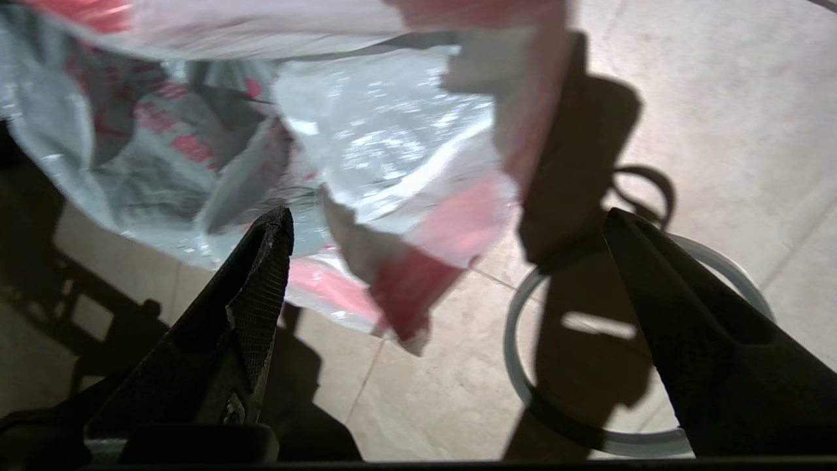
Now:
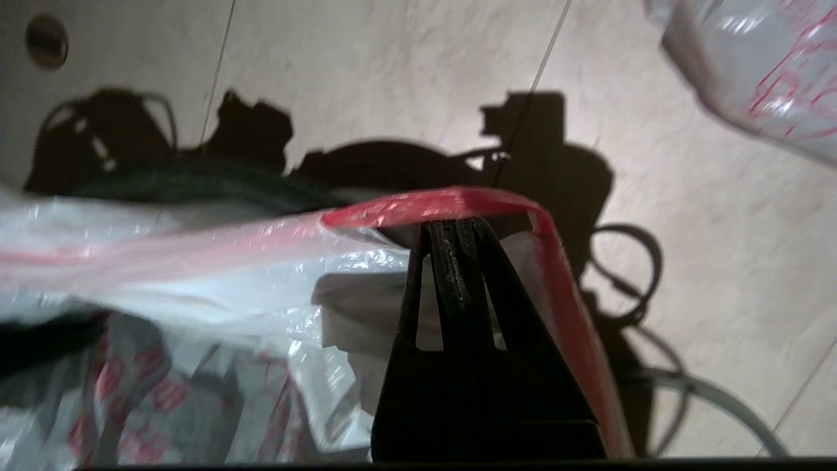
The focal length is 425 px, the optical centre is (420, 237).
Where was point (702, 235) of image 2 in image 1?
[718, 101]
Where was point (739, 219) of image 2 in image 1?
[757, 84]
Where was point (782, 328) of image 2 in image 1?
[783, 194]
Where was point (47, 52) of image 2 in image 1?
out of view
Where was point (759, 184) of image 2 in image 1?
[784, 45]
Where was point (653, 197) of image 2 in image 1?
[674, 62]
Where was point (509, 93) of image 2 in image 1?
out of view
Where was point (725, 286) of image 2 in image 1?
[734, 153]
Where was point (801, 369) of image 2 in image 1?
[794, 233]
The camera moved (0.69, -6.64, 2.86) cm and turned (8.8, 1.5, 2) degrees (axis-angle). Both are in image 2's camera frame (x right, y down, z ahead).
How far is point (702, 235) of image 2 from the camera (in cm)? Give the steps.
Same point in image 1: (718, 101)
Lens distortion: small
With the camera's turn undone = (718, 101) rotated by (-8.8, -1.5, -2) degrees = (688, 162)
Parallax in y = 162 - 235 = -73 px
Pixels from centre = 162 - 237 = -75 px
Depth = (focal length · move down - pixels from centre · move ahead) / parallax = (425 · (-6.64) - (-75) · 2.86) / (-73) = (-2822 - (-214.5)) / (-73) = -2607.5 / (-73) = 35.7 cm
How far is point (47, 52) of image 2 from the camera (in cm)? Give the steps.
Same point in image 1: out of view, so can't triangulate
Depth by eye ≈ 47.9 cm
